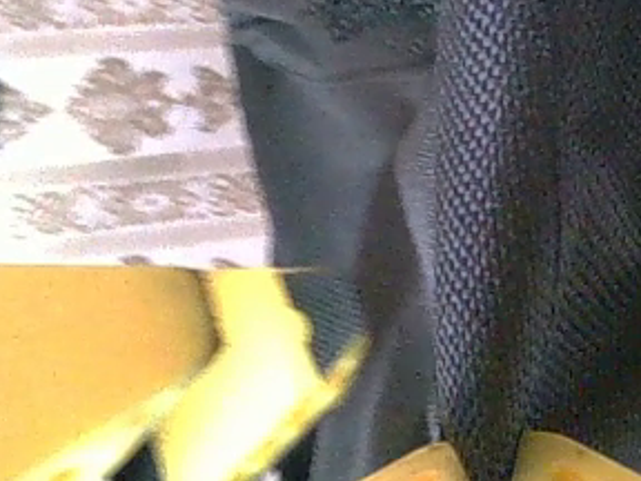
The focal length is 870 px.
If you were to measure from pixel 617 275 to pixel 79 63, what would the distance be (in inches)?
22.94

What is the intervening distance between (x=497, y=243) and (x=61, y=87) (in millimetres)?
587

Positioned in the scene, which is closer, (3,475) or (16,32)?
(3,475)

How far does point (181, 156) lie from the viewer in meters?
0.65

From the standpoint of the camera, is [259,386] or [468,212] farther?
[259,386]

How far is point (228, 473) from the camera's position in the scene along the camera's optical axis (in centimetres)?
18.9

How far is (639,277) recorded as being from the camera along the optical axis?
9.4 cm

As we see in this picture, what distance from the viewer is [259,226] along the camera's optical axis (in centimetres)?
66.8

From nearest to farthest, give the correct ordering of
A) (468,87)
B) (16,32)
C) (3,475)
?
(468,87)
(3,475)
(16,32)

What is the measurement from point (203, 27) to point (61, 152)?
0.13 metres

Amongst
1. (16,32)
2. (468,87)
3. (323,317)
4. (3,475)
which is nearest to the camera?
(468,87)

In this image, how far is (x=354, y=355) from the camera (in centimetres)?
17.7

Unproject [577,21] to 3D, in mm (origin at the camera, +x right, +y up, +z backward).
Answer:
(25, 21, -80)

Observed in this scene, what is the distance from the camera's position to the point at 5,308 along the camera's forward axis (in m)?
0.12

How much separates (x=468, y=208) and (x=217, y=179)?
58.3 cm

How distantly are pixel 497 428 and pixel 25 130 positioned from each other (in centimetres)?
59.1

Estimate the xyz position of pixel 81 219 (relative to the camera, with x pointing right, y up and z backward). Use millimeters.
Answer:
(-163, 16, -645)

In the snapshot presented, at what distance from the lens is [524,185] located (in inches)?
3.18

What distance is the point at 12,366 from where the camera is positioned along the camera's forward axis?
0.404 ft

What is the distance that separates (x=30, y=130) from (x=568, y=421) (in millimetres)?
586

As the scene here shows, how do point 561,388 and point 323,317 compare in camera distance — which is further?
point 323,317

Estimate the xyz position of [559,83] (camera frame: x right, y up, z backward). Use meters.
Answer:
(0.023, 0.015, -0.080)

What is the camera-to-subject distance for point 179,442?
0.20m
